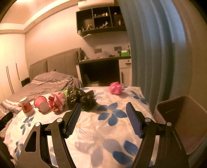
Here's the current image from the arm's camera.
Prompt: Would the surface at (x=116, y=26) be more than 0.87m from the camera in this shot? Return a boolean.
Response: True

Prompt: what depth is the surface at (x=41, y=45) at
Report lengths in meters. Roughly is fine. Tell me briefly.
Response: 1.6m, roughly.

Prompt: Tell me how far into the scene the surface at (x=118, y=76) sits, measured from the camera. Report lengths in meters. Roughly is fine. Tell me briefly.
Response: The depth is 1.4m.

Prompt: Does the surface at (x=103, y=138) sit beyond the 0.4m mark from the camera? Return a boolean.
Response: False

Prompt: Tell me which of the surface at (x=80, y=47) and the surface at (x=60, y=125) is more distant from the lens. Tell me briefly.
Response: The surface at (x=80, y=47), by depth.

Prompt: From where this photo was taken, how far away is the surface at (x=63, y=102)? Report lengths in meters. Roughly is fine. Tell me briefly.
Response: Somewhere near 0.3m.

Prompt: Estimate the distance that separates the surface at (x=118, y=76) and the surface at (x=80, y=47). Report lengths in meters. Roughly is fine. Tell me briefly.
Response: Just about 1.1m.

